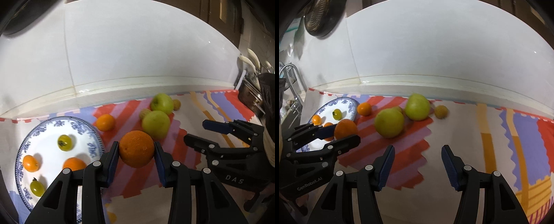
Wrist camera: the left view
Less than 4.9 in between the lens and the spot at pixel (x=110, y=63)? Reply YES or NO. NO
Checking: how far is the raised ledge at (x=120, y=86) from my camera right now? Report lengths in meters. 0.229 m
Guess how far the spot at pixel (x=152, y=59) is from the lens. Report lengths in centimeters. 20.8 cm
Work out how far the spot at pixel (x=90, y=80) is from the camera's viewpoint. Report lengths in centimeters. 19.9 cm
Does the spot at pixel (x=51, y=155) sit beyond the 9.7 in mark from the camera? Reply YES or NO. NO
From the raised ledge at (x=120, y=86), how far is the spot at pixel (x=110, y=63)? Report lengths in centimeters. 5.7 cm
